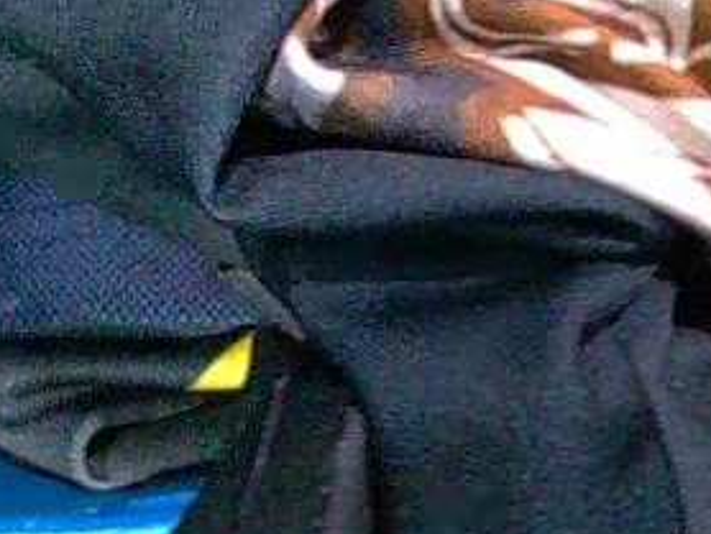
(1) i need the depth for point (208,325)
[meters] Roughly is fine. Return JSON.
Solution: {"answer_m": 0.11}
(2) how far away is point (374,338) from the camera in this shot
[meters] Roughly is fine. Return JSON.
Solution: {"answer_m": 0.09}
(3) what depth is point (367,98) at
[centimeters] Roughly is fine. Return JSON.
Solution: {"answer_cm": 9}
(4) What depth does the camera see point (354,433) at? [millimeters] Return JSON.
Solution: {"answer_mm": 88}
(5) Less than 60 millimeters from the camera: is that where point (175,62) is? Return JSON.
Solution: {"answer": false}
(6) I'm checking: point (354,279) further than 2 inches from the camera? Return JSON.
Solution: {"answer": true}
